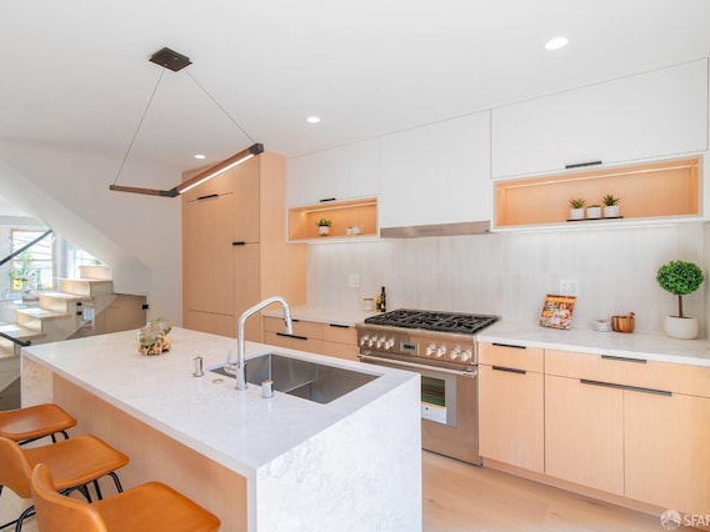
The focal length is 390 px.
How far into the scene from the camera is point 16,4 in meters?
1.58

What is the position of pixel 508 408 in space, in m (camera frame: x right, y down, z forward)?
(0.95, 0.89, 2.44)

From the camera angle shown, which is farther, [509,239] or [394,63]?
[509,239]

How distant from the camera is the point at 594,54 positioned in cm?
207

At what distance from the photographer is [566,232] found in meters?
2.76

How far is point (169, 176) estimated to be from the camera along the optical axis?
14.4 feet

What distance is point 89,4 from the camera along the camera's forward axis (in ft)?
5.24

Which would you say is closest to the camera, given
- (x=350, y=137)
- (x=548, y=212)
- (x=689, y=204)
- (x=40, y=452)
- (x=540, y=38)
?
(x=40, y=452)

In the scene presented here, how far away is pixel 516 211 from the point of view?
9.70ft

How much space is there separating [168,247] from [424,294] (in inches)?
118

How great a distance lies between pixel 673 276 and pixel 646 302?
0.35 m

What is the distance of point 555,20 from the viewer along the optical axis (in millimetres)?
1787

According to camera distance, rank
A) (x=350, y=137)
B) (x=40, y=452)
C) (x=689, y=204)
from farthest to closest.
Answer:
(x=350, y=137) > (x=689, y=204) > (x=40, y=452)

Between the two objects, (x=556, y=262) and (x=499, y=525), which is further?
(x=556, y=262)

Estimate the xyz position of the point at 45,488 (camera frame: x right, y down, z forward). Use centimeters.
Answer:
(-80, 58, 98)

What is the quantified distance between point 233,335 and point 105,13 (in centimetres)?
293

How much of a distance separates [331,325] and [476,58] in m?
2.12

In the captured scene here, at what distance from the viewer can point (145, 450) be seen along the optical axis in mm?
1742

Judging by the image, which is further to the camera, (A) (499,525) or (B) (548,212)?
(B) (548,212)

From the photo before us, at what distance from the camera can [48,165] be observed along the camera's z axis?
3.53 meters

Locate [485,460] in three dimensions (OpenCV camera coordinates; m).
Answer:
(0.86, 1.28, 2.58)

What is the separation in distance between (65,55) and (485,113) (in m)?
2.53

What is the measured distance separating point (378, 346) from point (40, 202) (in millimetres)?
3658
